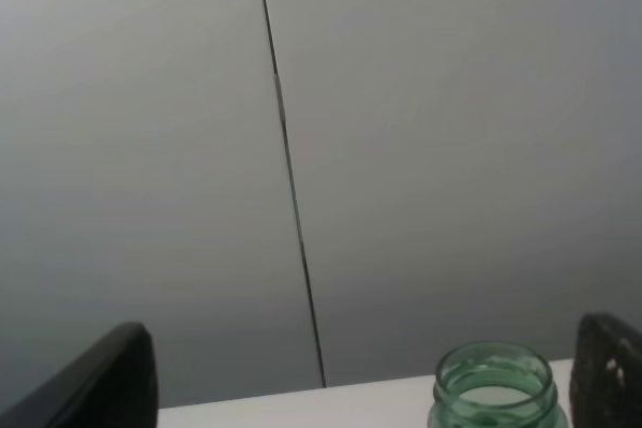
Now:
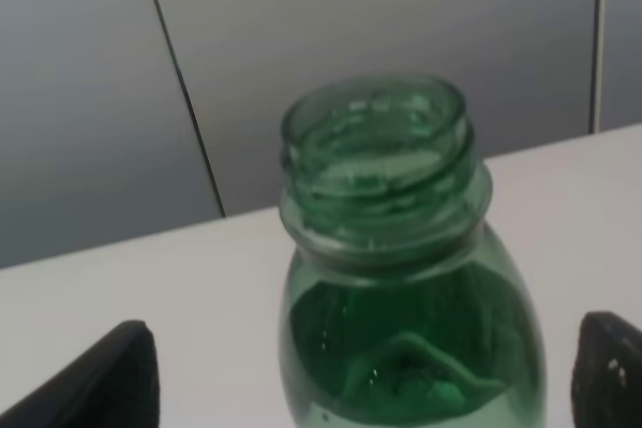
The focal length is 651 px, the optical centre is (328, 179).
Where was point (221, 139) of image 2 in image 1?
[328, 309]
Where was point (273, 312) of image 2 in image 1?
out of view
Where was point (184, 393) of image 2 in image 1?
out of view
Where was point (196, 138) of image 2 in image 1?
[307, 306]
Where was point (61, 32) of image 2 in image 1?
[215, 210]
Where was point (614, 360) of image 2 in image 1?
on the gripper
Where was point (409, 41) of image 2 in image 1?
[503, 242]
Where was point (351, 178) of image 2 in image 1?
[479, 418]
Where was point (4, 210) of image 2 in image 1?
hidden
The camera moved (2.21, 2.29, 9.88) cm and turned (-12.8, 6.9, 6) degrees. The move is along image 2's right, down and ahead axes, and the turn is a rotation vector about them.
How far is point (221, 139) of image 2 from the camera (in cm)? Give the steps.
Match in image 1: (328, 309)
Lens distortion: small
Corrected for the turn = (328, 309) rotated by (12.8, -6.9, -6) degrees = (256, 166)
Parallax in x = 256 - 221 = 35 px
Pixels from centre = 256 - 328 = -72 px
Depth = (focal length * move right - pixels from centre * move ahead) / parallax = (651 * 2.21 - (-72) * 9.88) / 35 = (1438.71 - (-711.36)) / 35 = 2150.07 / 35 = 61.4 cm
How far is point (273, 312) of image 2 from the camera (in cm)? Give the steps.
Match in image 1: out of view, so can't triangulate
Depth by eye ≈ 40.1 cm
